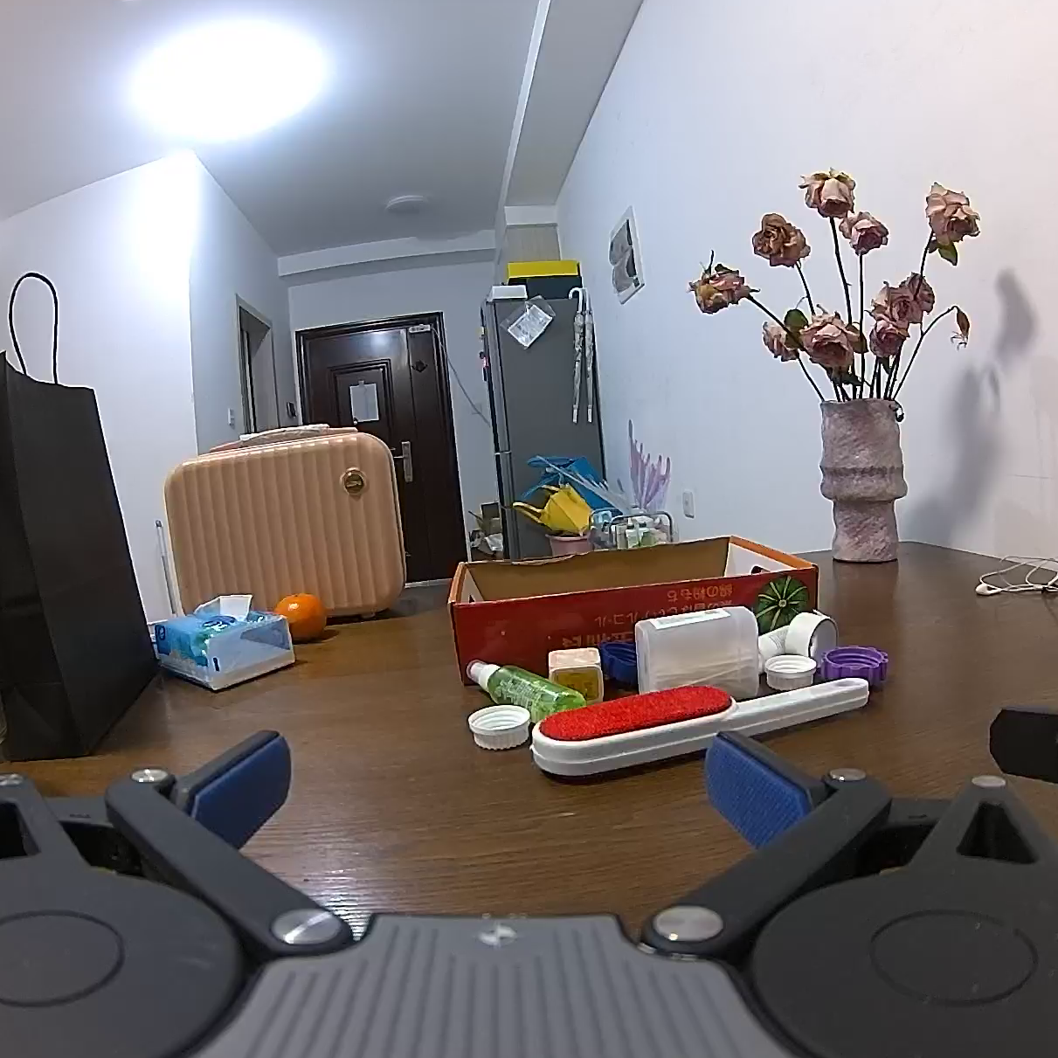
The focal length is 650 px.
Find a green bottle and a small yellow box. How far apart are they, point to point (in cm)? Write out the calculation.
Green bottle: pixel (526, 688), depth ≈ 45.0 cm
Small yellow box: pixel (576, 670), depth ≈ 47.2 cm
Difference across the image ≈ 3.8 cm
Depth difference = 47.2 - 45.0 = 2.2 cm
Distance = √(difference across the image² + depth difference²) = √(3.8² + 2.2²) = 4.4 cm
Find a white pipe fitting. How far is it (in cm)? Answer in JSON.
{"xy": [801, 635], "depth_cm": 47.5}
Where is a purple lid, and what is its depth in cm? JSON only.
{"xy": [854, 666], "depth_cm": 42.6}
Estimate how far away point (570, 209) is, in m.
3.338
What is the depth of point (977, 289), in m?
0.726
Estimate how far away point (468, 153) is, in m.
3.227
